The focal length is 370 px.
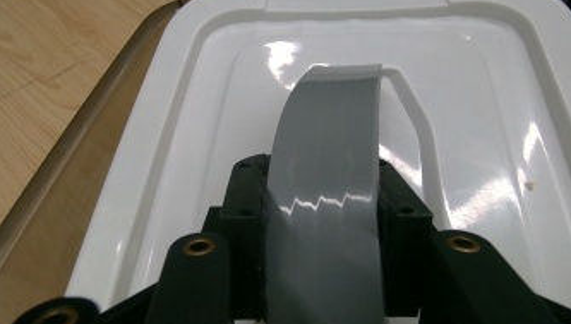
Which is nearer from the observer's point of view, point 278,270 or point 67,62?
point 278,270

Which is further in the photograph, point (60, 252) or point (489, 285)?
point (60, 252)

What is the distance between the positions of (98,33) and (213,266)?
1.260 ft

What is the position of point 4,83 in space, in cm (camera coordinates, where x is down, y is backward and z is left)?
(-7.1, -32.7, 25.3)

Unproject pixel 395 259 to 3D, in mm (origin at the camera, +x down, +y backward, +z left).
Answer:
(20, -77, -22)

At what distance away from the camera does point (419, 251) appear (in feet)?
0.25

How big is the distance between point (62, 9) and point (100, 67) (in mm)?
99

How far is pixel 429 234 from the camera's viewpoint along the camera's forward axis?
2.90 inches

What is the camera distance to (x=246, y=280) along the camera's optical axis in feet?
0.25

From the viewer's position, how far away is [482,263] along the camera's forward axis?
6.4cm

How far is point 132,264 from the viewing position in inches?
4.98

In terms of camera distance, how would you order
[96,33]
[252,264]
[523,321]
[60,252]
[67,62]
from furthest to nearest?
[96,33] > [67,62] > [60,252] > [252,264] > [523,321]

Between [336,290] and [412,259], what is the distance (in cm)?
1.7

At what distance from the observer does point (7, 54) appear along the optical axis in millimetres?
346

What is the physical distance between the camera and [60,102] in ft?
1.06

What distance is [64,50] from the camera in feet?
1.16

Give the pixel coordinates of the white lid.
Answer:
(506, 124)
